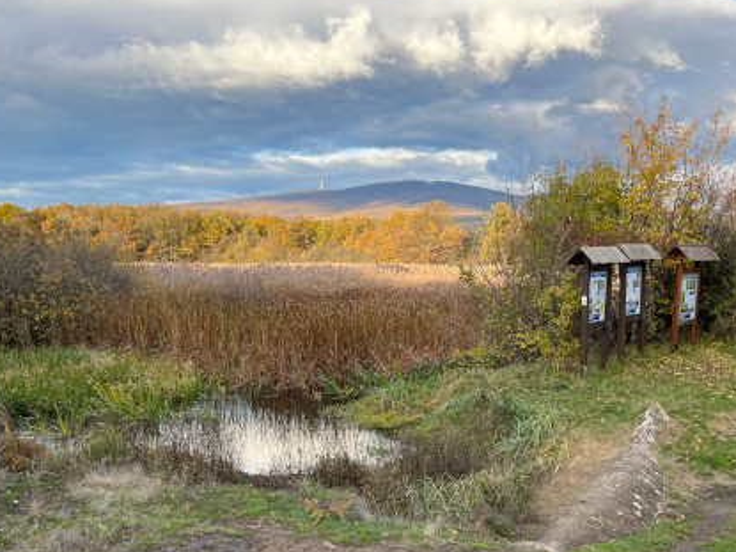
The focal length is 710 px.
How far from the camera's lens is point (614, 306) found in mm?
13283

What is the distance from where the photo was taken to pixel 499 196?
12976mm

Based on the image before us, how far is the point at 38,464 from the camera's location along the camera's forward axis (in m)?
7.64

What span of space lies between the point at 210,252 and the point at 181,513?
109 ft

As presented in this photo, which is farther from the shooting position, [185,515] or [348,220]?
[348,220]

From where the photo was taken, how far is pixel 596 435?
332 inches

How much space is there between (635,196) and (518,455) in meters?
7.46

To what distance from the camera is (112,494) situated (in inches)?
264

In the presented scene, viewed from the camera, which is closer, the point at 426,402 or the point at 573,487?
the point at 573,487

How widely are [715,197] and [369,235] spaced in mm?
30697

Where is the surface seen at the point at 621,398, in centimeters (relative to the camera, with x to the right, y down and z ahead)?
(348, 169, 983)

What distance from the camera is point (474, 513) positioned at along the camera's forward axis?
258 inches

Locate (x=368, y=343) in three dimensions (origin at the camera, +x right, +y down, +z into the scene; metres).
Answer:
(-0.01, 1.33, 13.92)

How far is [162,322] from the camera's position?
1456 cm

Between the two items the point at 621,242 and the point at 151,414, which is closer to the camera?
the point at 151,414

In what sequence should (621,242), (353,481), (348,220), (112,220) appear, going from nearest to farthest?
(353,481) → (621,242) → (112,220) → (348,220)

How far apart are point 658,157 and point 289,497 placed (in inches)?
412

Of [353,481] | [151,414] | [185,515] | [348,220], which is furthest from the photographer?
[348,220]

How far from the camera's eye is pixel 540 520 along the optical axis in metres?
6.65

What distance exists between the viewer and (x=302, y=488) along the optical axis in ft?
24.0

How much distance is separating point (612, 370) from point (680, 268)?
2.60 meters

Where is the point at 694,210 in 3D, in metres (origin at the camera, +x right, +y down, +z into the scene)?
(6.26, -1.25, 13.95)

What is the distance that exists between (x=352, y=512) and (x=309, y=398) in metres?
6.11
